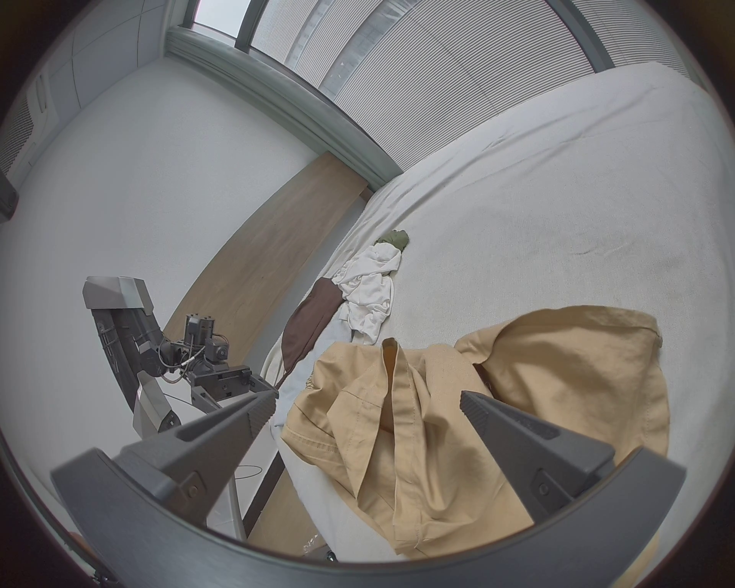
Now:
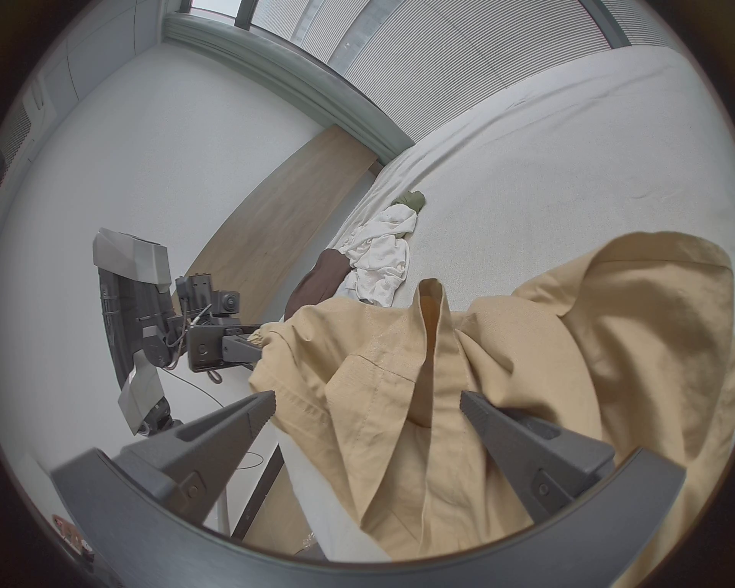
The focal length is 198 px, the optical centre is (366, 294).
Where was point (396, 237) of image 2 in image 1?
[383, 275]
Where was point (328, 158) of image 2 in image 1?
[321, 185]
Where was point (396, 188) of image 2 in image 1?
[385, 220]
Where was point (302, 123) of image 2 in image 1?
[297, 150]
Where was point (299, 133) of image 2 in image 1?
[294, 160]
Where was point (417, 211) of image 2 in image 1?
[401, 250]
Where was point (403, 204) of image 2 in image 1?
[389, 243]
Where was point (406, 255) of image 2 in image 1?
[391, 293]
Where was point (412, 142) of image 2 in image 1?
[401, 171]
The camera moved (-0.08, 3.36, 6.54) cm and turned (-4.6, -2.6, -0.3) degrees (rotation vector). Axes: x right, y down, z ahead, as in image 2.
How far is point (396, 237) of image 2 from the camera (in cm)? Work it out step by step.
In image 1: (383, 275)
Lens distortion: small
Without the rotation = (383, 275) rotated by (4.6, 2.6, 0.3) degrees = (392, 259)
Parallax in y = 259 - 237 = 22 px
Pixels from centre = 259 - 294 = -35 px
Depth = (focal length × move down - pixels from centre × move ahead) / parallax = (198 × 3.36 - (-35) × 6.54) / 22 = (665.28 - (-228.9)) / 22 = 894.18 / 22 = 40.6 cm
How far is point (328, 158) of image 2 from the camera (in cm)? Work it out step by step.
In image 1: (321, 185)
Lens distortion: too large to triangulate
Depth by eye ≈ 103.5 cm
